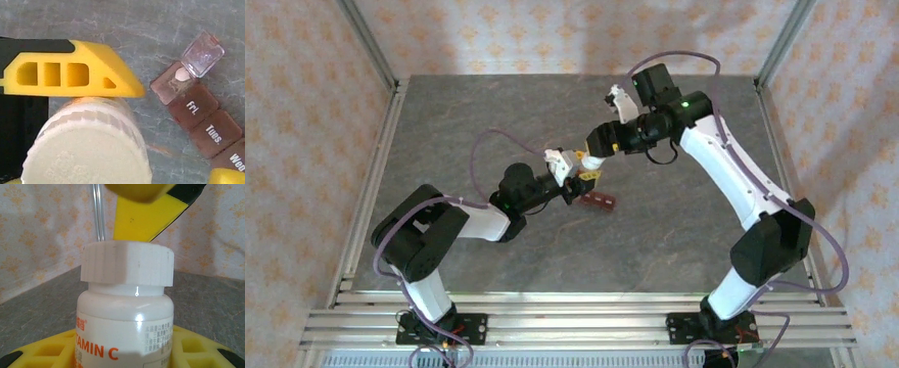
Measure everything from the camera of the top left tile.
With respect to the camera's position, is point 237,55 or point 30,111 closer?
point 30,111

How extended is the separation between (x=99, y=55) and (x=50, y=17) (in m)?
0.264

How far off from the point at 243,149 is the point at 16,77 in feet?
0.676

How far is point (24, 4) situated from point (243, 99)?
280 mm

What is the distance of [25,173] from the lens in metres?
0.101

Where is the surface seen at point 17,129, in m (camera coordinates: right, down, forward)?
(-0.061, 0.022, 0.186)

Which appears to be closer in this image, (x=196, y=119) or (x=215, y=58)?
(x=215, y=58)

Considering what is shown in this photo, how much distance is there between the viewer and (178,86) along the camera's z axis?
0.993 ft

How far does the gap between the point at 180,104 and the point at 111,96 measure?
0.167 m

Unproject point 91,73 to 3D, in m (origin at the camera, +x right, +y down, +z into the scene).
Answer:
(-0.014, -0.008, 0.142)

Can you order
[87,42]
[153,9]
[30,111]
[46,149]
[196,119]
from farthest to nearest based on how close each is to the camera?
[153,9] > [196,119] > [30,111] > [87,42] > [46,149]

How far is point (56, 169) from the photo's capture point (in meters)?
0.100

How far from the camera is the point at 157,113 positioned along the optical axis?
33.2 centimetres

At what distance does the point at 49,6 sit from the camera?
1.265 ft

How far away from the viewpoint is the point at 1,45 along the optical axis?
0.143 meters

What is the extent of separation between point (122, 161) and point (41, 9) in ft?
1.091

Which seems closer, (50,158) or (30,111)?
(50,158)

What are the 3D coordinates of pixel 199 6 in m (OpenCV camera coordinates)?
(0.073, -0.082, 0.313)

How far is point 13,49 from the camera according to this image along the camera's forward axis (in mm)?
143

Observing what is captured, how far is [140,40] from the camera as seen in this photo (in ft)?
1.109

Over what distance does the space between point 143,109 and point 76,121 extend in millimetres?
240

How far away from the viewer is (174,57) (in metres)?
0.324

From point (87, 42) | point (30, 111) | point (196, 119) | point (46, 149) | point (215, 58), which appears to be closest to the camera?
point (46, 149)
